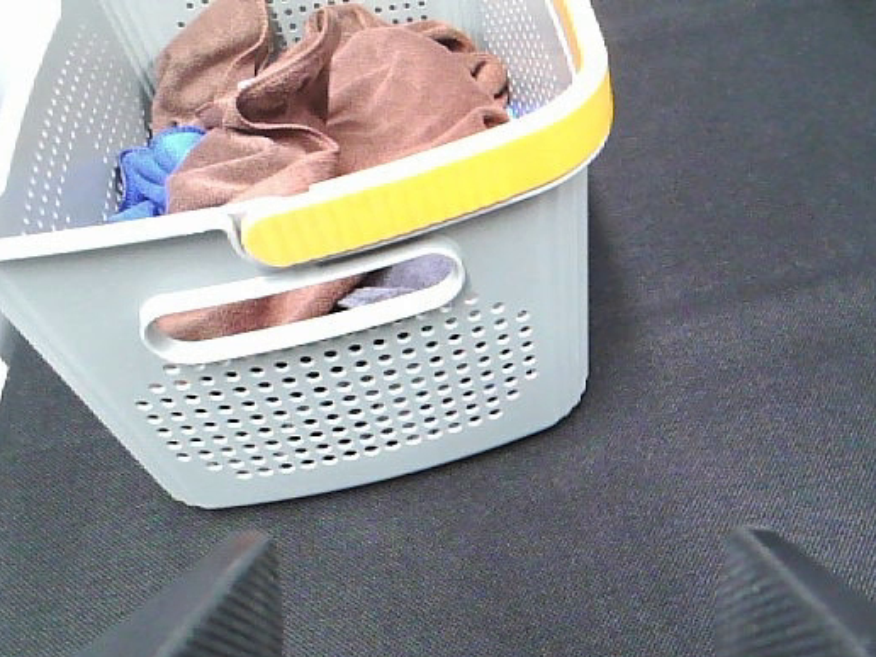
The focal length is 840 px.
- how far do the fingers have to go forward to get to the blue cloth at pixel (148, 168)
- About 0.396 metres, forward only.
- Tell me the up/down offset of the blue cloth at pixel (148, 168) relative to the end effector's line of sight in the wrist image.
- About 0.008 metres up.
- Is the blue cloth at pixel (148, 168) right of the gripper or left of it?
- That's left.
